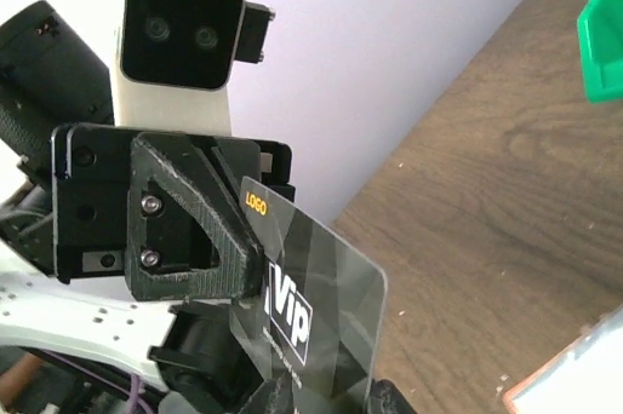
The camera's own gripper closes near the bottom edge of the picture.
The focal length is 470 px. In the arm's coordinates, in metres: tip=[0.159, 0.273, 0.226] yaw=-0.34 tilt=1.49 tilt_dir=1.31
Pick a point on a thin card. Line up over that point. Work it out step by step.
Thin card: at (313, 322)
Spot straight below the gripper: (327, 407)
Error right in the image ≈ 0.003 m
Error up in the image ≈ 0.017 m
Image right, in the arm's axes = (cos(yaw), sin(yaw)) = (cos(-0.34), sin(-0.34)) = (0.943, -0.333)
Image up, in the arm's axes = (-sin(yaw), cos(yaw)) = (0.333, 0.943)
Move = error right × image right + error up × image up = 0.003 × (0.943, -0.333) + 0.017 × (0.333, 0.943) = (0.008, 0.015) m
Target = tip + move = (0.159, 0.273) + (0.008, 0.015) = (0.167, 0.288) m
Length of the move = √(0.008² + 0.015²) = 0.017 m
Lined up before moving (within 0.02 m)? 0.017 < 0.02, so yes
